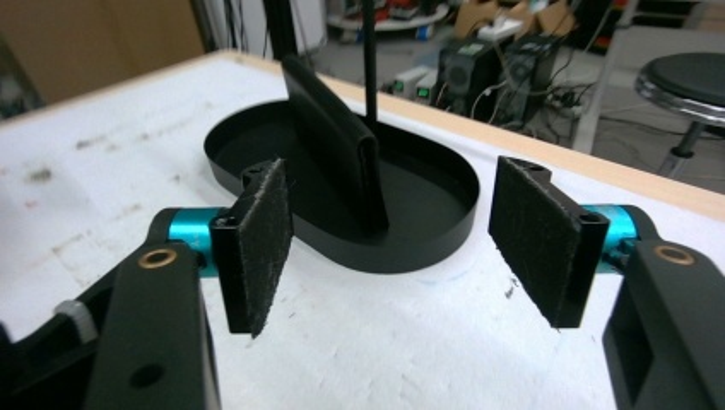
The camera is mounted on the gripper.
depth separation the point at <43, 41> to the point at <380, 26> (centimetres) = 137.5
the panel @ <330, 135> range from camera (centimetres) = 29.3
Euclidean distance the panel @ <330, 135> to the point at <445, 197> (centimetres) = 12.0
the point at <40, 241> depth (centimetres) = 32.3
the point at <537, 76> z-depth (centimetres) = 158.1
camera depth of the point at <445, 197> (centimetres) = 33.9
